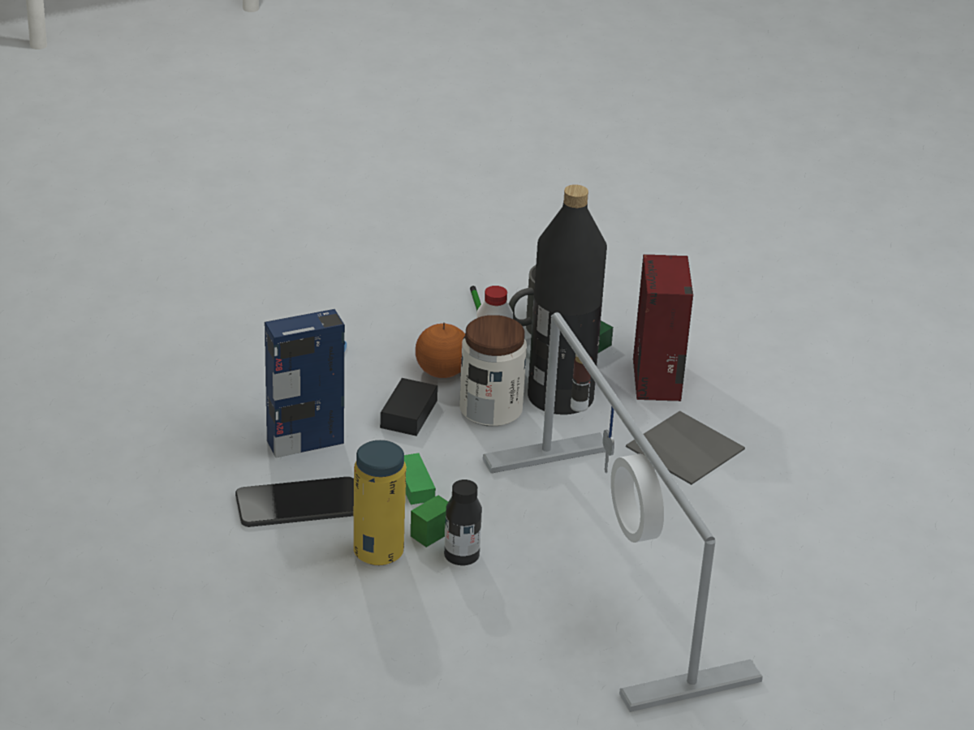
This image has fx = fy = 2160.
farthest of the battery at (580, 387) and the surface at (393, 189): the surface at (393, 189)
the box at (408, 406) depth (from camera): 2.76m
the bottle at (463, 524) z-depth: 2.51m
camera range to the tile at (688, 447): 2.75m
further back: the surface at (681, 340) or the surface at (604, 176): the surface at (604, 176)
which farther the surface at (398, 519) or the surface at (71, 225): the surface at (71, 225)
